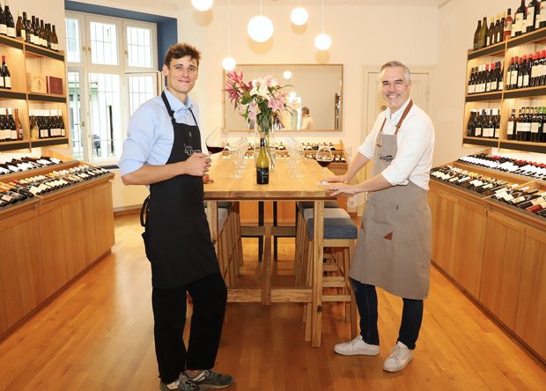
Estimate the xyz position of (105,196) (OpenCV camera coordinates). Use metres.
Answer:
(-1.79, 0.01, 5.15)

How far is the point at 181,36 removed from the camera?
24.4 ft

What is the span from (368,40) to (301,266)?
4.62 metres

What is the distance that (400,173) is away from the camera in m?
2.58

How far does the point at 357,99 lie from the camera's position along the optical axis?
291 inches

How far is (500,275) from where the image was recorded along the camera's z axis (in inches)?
136

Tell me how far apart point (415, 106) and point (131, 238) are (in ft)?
14.4

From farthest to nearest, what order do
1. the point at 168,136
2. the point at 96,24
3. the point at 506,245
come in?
the point at 96,24
the point at 506,245
the point at 168,136

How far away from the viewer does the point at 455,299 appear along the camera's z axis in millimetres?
4047

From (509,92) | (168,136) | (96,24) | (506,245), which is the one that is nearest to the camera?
(168,136)

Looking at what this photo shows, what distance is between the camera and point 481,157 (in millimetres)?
4883

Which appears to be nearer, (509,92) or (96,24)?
(509,92)

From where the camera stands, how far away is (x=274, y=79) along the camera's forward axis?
3027 millimetres

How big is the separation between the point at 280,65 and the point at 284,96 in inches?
173

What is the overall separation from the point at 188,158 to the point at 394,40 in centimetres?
589

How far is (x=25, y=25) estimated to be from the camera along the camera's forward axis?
4637 millimetres

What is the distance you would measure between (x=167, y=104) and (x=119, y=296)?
2356 millimetres

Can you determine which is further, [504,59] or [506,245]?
[504,59]

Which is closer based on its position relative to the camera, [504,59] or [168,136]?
[168,136]

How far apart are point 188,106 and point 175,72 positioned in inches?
8.3

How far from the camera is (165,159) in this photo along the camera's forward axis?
2.28 meters

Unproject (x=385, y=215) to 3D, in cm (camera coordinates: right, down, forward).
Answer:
(64, 11, 275)

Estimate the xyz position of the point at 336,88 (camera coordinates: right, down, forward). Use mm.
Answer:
(973, -1631, 7371)
